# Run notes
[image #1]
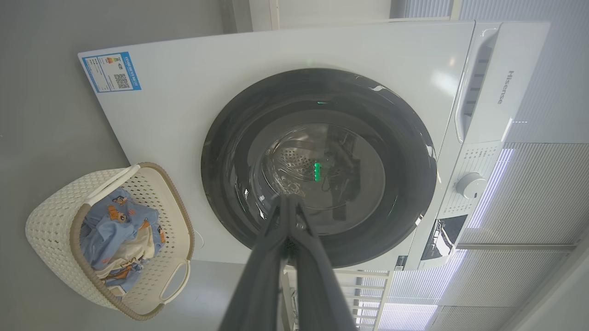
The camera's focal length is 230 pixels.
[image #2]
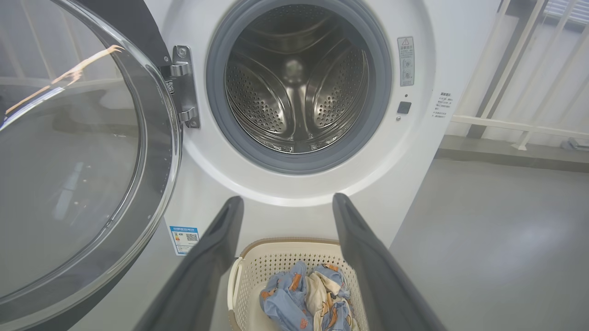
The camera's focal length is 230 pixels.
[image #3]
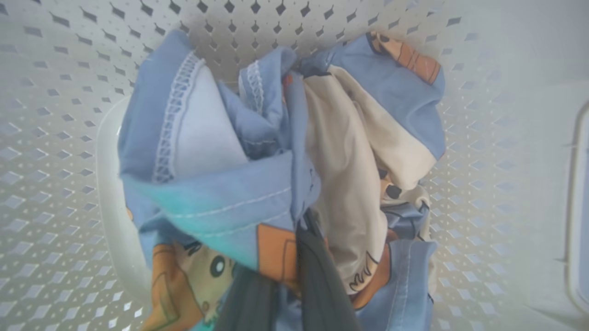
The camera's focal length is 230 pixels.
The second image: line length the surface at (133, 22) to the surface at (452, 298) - 81.7 cm
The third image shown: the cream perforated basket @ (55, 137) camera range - 11.3 cm
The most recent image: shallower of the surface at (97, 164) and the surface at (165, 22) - The surface at (165, 22)
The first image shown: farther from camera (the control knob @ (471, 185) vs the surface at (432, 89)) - The control knob @ (471, 185)
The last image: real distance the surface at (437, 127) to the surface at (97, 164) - 18.7 cm
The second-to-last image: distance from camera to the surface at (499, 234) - 76.4 cm
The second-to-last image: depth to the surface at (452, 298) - 55.2 cm
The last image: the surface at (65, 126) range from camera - 11.5 cm
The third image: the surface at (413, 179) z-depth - 10.6 cm
